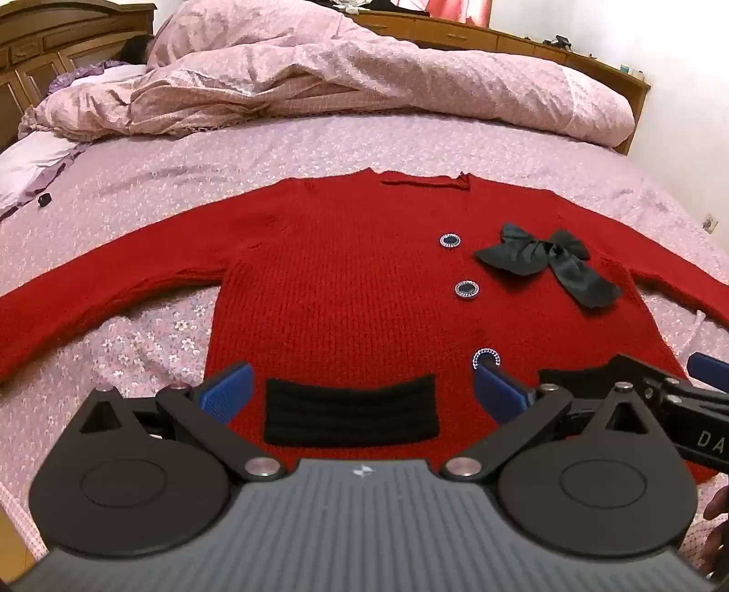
Estimate, in the real 3D scene, the distance from the spot at pixel (287, 417) to the spot at pixel (471, 428). I need it in centimetres.
Answer: about 13.0 cm
For this image, determine the depth of the spot at pixel (644, 153). I need it in centimetres.
Answer: about 145.2 cm
Depth to the spot at pixel (448, 448), please. I need it in centimetres.
Answer: about 21.5 cm
Work out how much farther the spot at pixel (427, 37) lies from the camera than the spot at pixel (471, 428) does. I need it in centimetres.
Answer: about 165.4 cm
